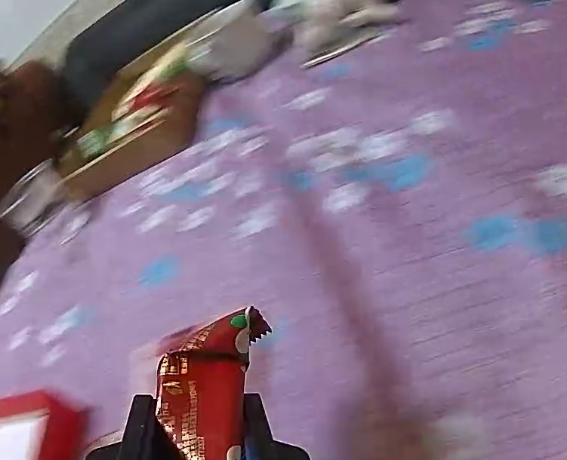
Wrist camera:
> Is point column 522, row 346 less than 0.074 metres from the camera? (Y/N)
N
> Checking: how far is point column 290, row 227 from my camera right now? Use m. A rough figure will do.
0.27 metres
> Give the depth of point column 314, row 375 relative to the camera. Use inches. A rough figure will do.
8 inches
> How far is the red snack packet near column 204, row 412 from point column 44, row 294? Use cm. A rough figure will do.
36 centimetres
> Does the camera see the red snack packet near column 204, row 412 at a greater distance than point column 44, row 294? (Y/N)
N
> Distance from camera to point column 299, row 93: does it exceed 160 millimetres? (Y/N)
Y
